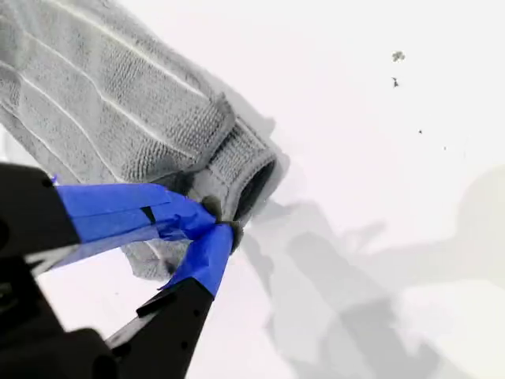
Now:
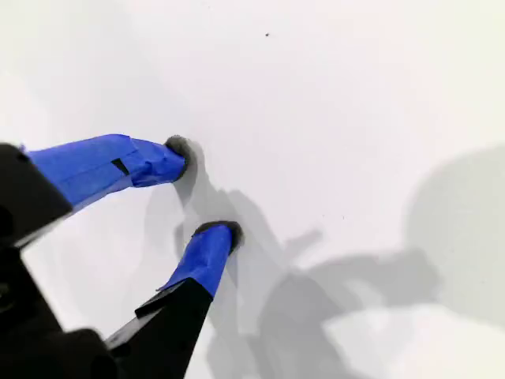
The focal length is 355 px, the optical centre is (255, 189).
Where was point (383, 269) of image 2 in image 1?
[382, 307]
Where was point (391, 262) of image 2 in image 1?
[387, 301]
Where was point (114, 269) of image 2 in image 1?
hidden
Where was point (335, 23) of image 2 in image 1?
[307, 140]
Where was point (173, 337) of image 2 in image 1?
on the gripper
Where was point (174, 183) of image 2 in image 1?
hidden
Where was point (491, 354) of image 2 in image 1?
[476, 359]
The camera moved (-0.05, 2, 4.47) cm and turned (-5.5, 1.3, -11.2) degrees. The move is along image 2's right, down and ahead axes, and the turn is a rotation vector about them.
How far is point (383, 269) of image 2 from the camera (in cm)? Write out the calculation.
In image 1: (382, 307)
Lens distortion: small
With the camera's turn undone = (382, 307) rotated by (5.5, -1.3, 11.2) degrees = (348, 290)
Parallax in x = 348 - 383 = -35 px
Pixels from centre = 348 - 255 = 93 px
Depth = (focal length * move right - pixels from centre * move ahead) / parallax = (355 * (-0.05) - 93 * 4.47) / (-35) = (-17.75 - 415.71) / (-35) = -433.46 / (-35) = 12.4 cm
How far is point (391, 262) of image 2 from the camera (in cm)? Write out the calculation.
In image 1: (387, 301)
Lens distortion: small
With the camera's turn undone = (387, 301) rotated by (5.5, -1.3, 11.2) degrees = (354, 286)
Parallax in x = 354 - 391 = -37 px
Pixels from centre = 354 - 255 = 99 px
Depth = (focal length * move right - pixels from centre * move ahead) / parallax = (355 * (-0.05) - 99 * 4.47) / (-37) = (-17.75 - 442.53) / (-37) = -460.28 / (-37) = 12.4 cm
